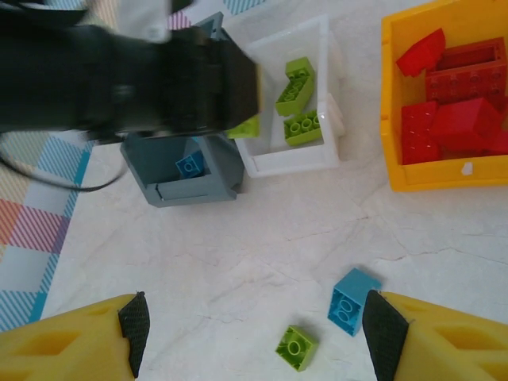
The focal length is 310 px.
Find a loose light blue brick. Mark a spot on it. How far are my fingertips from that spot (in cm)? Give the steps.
Where the fingertips would meet: at (255, 309), depth ≈ 9.3 cm
Loose light blue brick: at (352, 300), depth ≈ 28.7 cm
Ahead = object depth - fingertip depth = 28.7 - 9.3 = 19.4 cm
Right of the fingertips ≈ 9.3 cm
Down from the fingertips ≈ 6.6 cm
Distance = √(ahead² + right² + down²) = √(19.4² + 9.3² + 6.6²) = 22.5 cm
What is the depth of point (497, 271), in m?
0.269
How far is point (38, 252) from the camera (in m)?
0.684
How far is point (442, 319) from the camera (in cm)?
7.1
